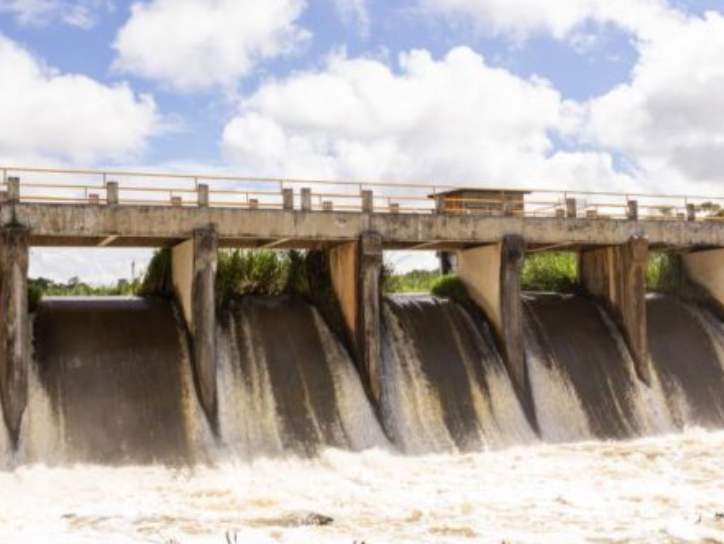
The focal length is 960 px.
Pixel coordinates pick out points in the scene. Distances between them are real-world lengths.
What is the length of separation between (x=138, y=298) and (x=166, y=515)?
9788 millimetres

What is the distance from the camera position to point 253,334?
24.7 metres

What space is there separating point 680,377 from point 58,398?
56.0 feet

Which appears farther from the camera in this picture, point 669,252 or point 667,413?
point 669,252

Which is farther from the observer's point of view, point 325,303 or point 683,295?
point 683,295

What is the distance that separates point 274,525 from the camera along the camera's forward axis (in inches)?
634

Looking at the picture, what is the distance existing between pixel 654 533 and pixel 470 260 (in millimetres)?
14220

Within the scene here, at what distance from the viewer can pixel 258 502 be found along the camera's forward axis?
18043mm

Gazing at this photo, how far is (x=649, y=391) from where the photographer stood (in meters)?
26.7

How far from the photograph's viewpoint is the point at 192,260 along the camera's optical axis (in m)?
23.1

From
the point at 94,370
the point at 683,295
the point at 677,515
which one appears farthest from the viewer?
the point at 683,295

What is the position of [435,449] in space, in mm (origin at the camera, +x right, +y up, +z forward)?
(1753, -4190, 22730)

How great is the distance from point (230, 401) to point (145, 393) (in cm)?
188

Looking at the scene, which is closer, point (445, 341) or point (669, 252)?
point (445, 341)

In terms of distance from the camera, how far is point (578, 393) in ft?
84.8

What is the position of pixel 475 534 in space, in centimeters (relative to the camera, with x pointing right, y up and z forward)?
(182, -421, 1535)

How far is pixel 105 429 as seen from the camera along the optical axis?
2115cm

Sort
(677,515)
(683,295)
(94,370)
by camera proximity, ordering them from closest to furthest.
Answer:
1. (677,515)
2. (94,370)
3. (683,295)

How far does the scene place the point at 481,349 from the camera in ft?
85.9

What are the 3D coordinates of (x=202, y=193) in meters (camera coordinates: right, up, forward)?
(-3.74, 1.87, 23.40)

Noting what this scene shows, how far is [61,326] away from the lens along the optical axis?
2366 cm

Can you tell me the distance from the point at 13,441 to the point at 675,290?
71.3 ft

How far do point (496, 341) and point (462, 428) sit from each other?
369 centimetres
